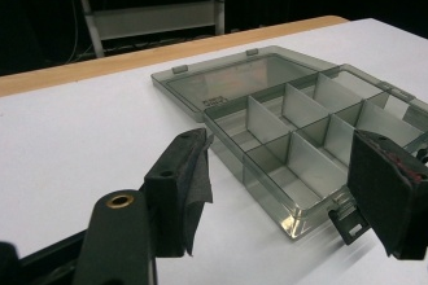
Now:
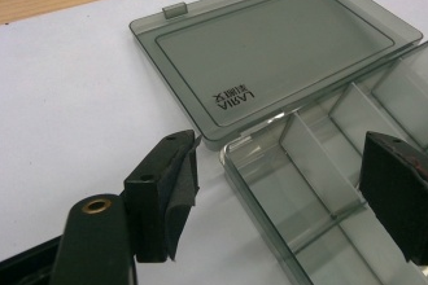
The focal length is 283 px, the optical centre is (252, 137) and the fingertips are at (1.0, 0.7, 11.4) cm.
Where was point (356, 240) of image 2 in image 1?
[301, 175]
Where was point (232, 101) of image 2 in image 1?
[213, 103]
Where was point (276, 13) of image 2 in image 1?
[247, 68]
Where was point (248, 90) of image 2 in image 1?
[224, 97]
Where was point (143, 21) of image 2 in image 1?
[159, 74]
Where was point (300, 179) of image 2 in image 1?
[261, 147]
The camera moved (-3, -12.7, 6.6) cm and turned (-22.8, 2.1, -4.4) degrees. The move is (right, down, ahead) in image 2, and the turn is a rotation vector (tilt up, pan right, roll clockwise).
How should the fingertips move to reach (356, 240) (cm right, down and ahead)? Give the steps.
Same point in image 1: (301, 175)
Lens distortion: small
With the camera's turn undone = (301, 175) rotated by (22.8, -2.1, 4.4) degrees = (293, 64)
Disparity in y = 64 - 240 = -176 px
Pixels from centre = 64 - 137 = -73 px
Depth = (focal length * move down - pixels from centre * move ahead) / disparity = (283 * (-12.7) - (-73) * 6.6) / (-176) = (-3594.1 - (-481.8)) / (-176) = -3112.3 / (-176) = 17.7 cm
Right of the camera = (x - centre x) * depth / focal length = (356 - 252) * 17.7 / 283 = 6.5 cm
Down from the camera = (y - centre y) * depth / focal length = (240 - 137) * 17.7 / 283 = 6.4 cm
Offset = (right, down, depth) - fingertips = (6.5, 6.4, 17.7) - (1.0, 0.7, 11.4) = (5.5, 5.7, 6.3) cm
Between the fingers? no
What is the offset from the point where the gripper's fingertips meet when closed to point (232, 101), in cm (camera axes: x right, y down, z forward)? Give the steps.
Same point in image 1: (213, 103)
Lens distortion: small
With the camera's turn undone = (213, 103) rotated by (22.8, -2.1, 4.4) degrees = (204, -29)
Disparity in y = -29 - 101 = -130 px
Pixels from centre = -29 - 137 = -166 px
Depth = (focal length * move down - pixels from centre * move ahead) / disparity = (283 * (-12.7) - (-166) * 6.6) / (-130) = (-3594.1 - (-1095.6)) / (-130) = -2498.5 / (-130) = 19.2 cm
Right of the camera = (x - centre x) * depth / focal length = (232 - 252) * 19.2 / 283 = -1.4 cm
Down from the camera = (y - centre y) * depth / focal length = (101 - 137) * 19.2 / 283 = -2.4 cm
Offset = (right, down, depth) - fingertips = (-1.4, -2.4, 19.2) - (1.0, 0.7, 11.4) = (-2.4, -3.1, 7.8) cm
Between the fingers? no
